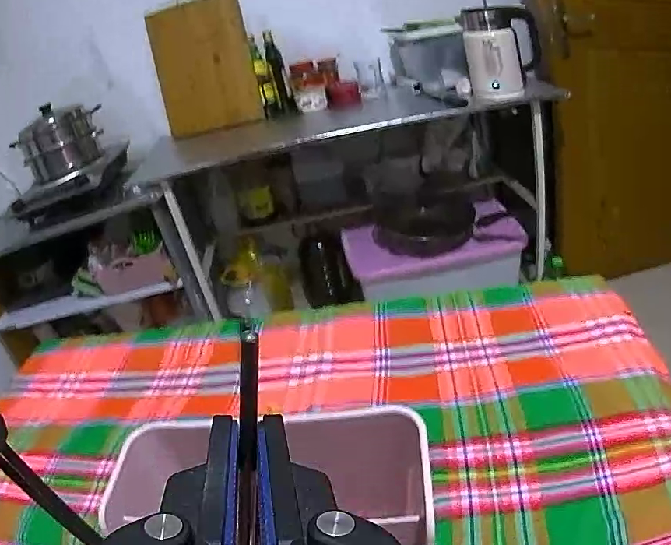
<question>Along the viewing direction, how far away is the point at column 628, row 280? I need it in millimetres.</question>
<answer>Roughly 1560 millimetres from the viewpoint.</answer>
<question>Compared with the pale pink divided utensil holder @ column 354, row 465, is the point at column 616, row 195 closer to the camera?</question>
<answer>No.</answer>
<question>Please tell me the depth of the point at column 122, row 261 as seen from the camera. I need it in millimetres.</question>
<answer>1217 millimetres or so.</answer>
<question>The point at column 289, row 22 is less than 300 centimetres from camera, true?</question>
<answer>Yes.</answer>
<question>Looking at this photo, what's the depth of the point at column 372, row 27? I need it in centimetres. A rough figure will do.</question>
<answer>That's 143 centimetres.</answer>
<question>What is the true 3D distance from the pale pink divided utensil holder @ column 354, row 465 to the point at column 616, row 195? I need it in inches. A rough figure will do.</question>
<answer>Roughly 61 inches in a straight line.</answer>
